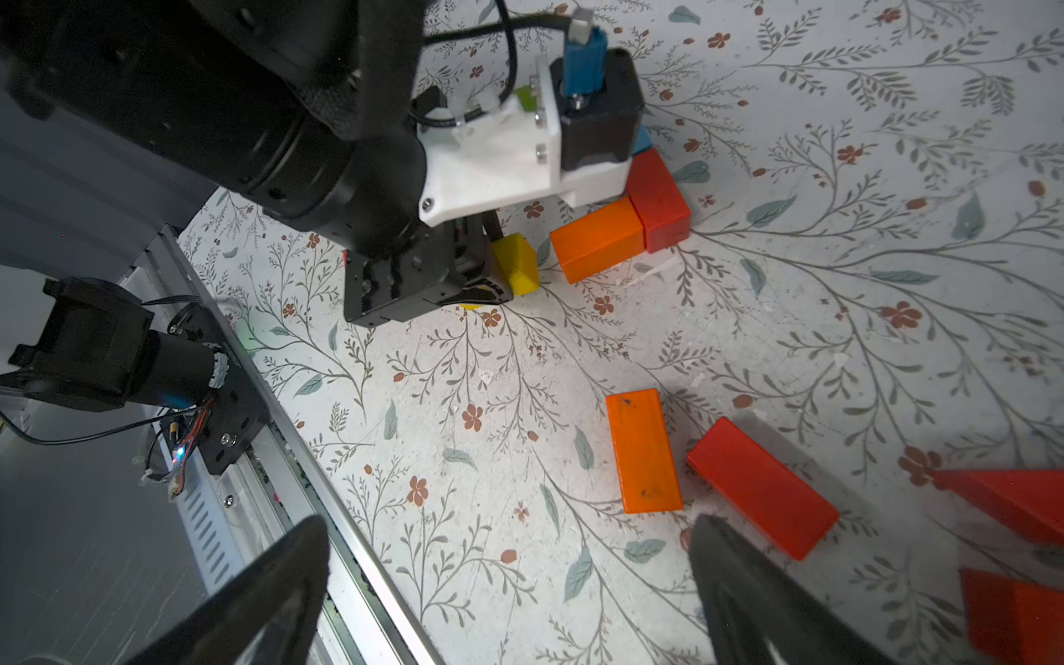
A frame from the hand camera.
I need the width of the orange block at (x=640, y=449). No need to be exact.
about 1 inch
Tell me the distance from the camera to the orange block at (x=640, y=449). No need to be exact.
about 8 inches
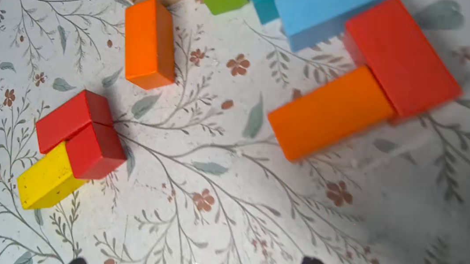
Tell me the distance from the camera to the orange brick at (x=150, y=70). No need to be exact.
about 9 inches
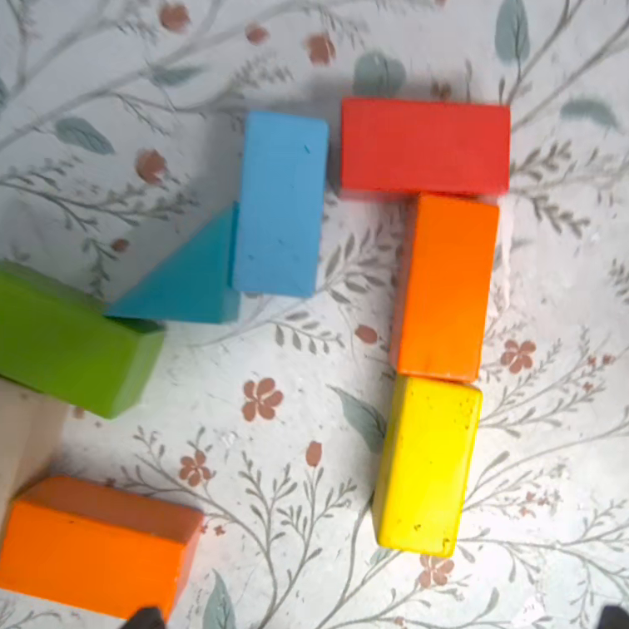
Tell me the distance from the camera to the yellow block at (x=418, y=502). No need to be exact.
about 8 inches
